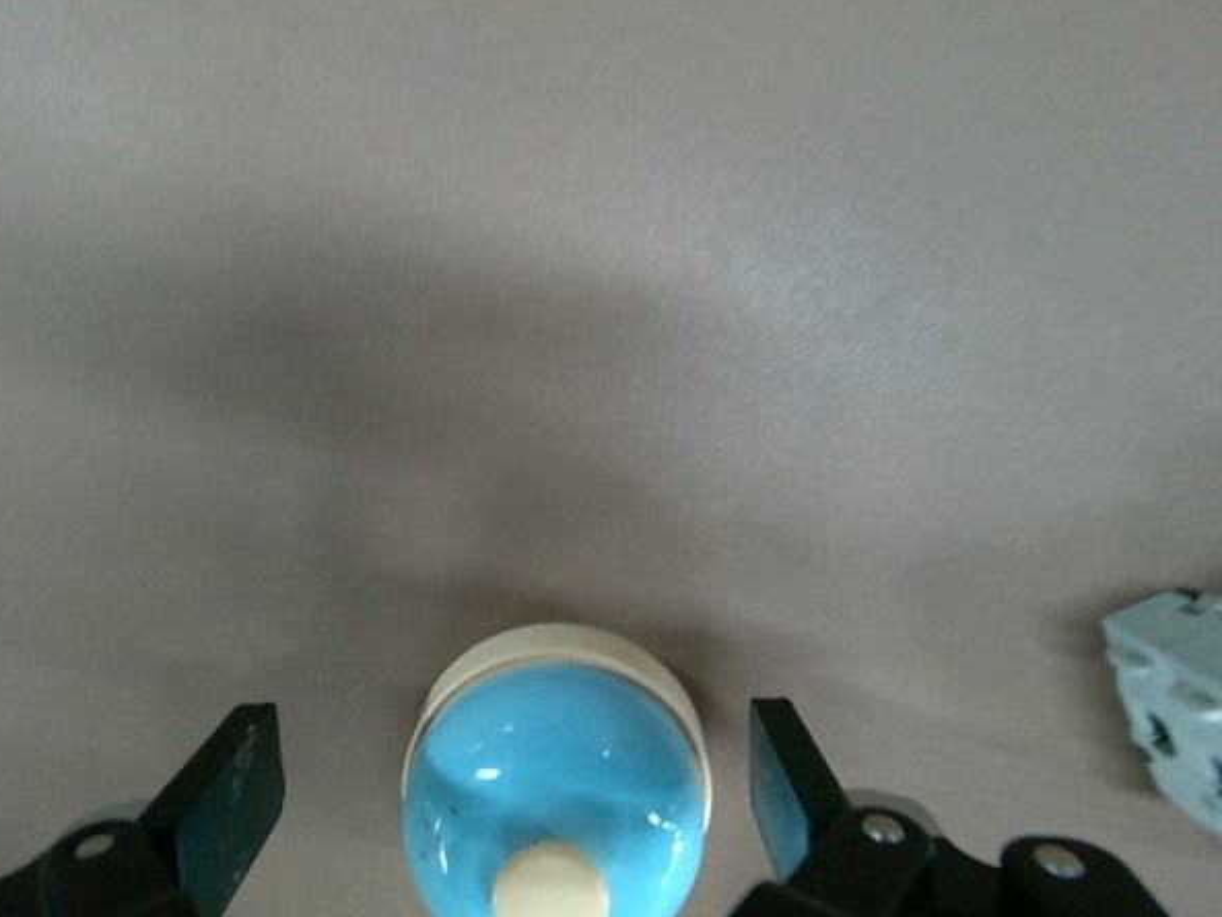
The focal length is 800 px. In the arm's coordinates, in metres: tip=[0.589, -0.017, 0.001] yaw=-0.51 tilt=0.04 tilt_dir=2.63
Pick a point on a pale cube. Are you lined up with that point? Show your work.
Pale cube: pixel (1171, 701)
Where the gripper would land: (514, 715)
Error right in the image ≈ 0.125 m
Error up in the image ≈ 0.008 m
Image right, in the arm's axes = (cos(yaw), sin(yaw)) = (cos(-0.51), sin(-0.51)) = (0.873, -0.488)
Image up, in the arm's axes = (-sin(yaw), cos(yaw)) = (0.488, 0.873)
Move = error right × image right + error up × image up = 0.125 × (0.873, -0.488) + 0.008 × (0.488, 0.873) = (0.113, -0.054) m
Target = tip + move = (0.589, -0.017) + (0.113, -0.054) = (0.702, -0.071) m
Distance to move = √(0.113² + (-0.054)²) = 0.125 m
Lined up (within 0.02 m)? 0.125 ≥ 0.02, so no
